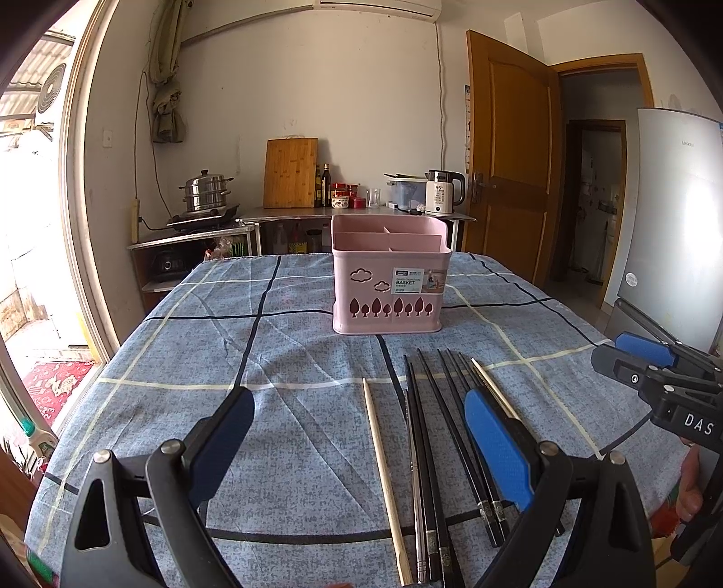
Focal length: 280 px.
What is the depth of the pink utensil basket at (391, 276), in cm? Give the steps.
Real span ~ 14.1 cm
Edges: (334, 274), (447, 273)
Span in pixels = sqrt((447 - 334)**2 + (274 - 273)**2) = 113 px
Depth = focal length * real span / span in pixels = 280 * 14.1 / 113 = 34.9 cm
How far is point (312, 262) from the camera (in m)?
0.61
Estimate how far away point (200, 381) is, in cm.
26.1
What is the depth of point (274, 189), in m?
1.50
